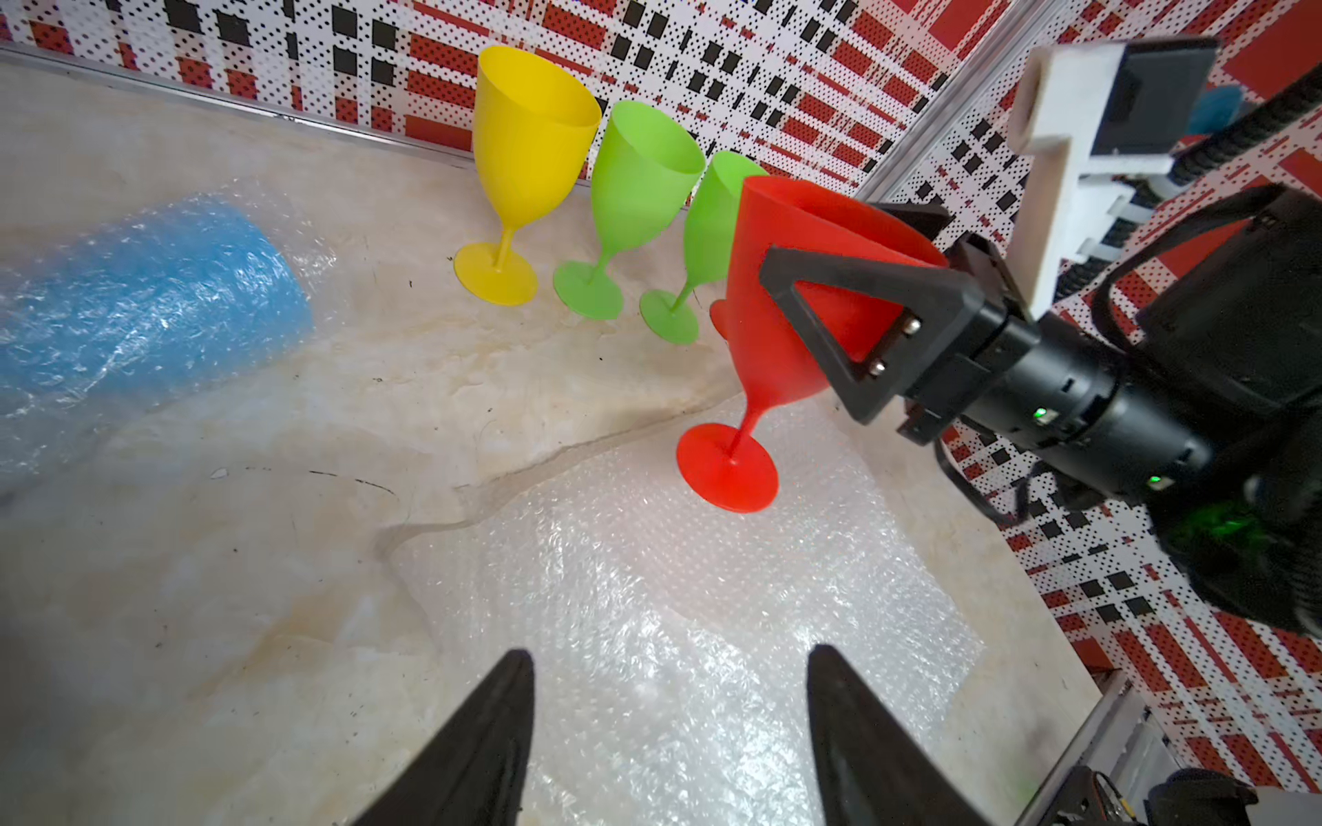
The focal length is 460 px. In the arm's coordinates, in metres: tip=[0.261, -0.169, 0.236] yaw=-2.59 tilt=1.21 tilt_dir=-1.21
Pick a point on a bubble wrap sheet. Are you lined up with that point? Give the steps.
Bubble wrap sheet: at (589, 566)
Going straight down, the gripper lands at: (473, 763)
Offset right in the picture: about 0.050 m
Offset up in the picture: about 0.108 m
Picture right, in the arm's axes = (cos(yaw), sin(yaw)) = (cos(-2.59), sin(-2.59)) = (-0.852, -0.524)
Picture up, in the arm's axes = (-sin(yaw), cos(yaw)) = (0.524, -0.852)
Move = offset right * picture right + offset up * picture up = 0.050 * (-0.852, -0.524) + 0.108 * (0.524, -0.852) = (0.014, -0.118) m
New position = tip + move = (0.261, -0.169) + (0.014, -0.118) = (0.275, -0.287) m
Distance to move = sqrt(0.014^2 + (-0.118)^2) = 0.119 m
Lined up (within 0.02 m)? 0.119 >= 0.02, so no
